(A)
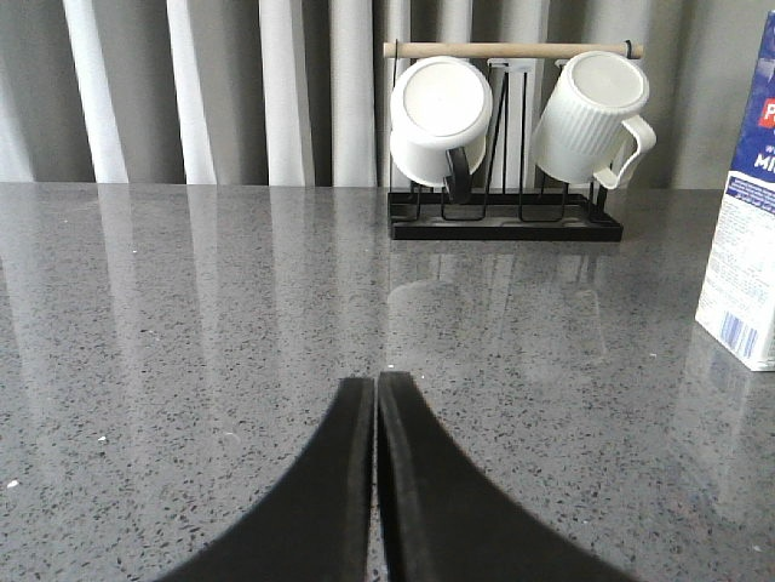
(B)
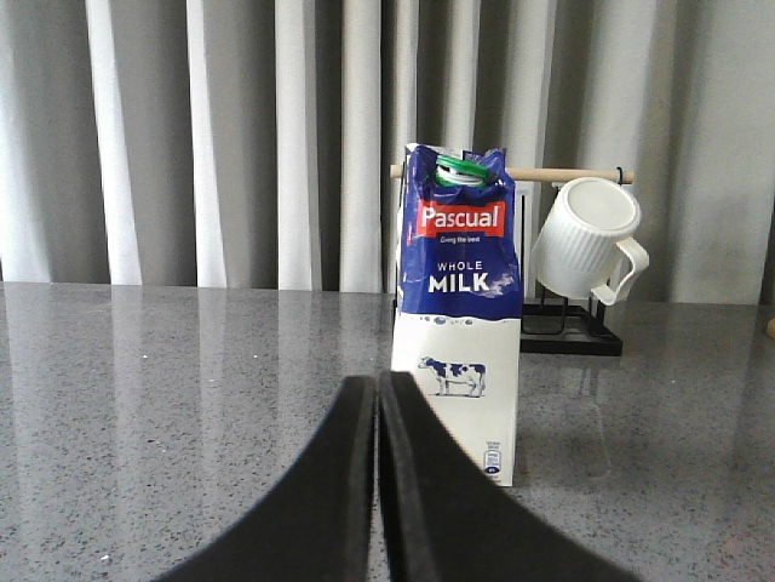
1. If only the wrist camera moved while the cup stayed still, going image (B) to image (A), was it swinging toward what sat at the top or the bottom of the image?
the bottom
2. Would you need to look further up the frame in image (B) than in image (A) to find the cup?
no
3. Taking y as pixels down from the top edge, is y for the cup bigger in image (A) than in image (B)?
no
